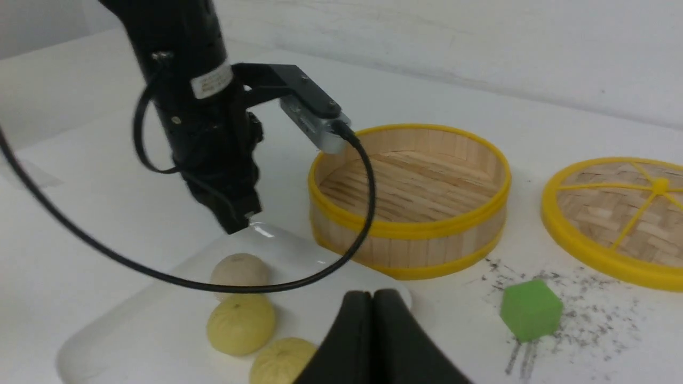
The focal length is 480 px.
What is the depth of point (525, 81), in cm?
72.9
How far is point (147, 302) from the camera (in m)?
0.44
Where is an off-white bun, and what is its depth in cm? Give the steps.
Pixel: (240, 270)
Endpoints: (214, 269), (268, 269)
Span in pixels = 268 − 214 = 54 px
True span ≈ 4.7 cm
Distance = focal length × true span ÷ span in pixels = 480 × 4.7 ÷ 54 = 41.8 cm
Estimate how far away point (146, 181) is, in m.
0.61
